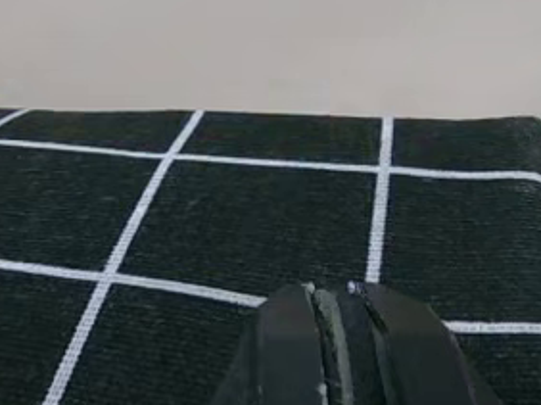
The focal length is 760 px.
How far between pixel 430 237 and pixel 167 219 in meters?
0.045

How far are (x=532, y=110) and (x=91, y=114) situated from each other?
0.327 feet

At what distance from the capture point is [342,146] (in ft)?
0.482

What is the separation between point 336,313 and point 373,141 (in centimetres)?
7.0

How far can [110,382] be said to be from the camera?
10.6 centimetres

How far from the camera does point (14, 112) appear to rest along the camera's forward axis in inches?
6.50

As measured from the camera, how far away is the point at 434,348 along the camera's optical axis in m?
0.074

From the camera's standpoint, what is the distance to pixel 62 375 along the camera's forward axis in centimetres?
10.8

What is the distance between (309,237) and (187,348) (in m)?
0.030

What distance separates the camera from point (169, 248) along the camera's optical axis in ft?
0.416

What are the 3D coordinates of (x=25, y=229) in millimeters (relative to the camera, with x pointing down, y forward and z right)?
(5, 132, -43)

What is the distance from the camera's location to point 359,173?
14.0 cm

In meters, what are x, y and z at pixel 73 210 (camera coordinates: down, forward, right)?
(0.001, 0.135, -0.035)

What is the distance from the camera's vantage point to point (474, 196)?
0.131m

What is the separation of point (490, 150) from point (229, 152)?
1.93 inches

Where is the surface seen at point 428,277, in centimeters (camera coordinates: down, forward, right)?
(1.2, 11.8, 2.5)

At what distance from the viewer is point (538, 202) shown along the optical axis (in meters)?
0.130
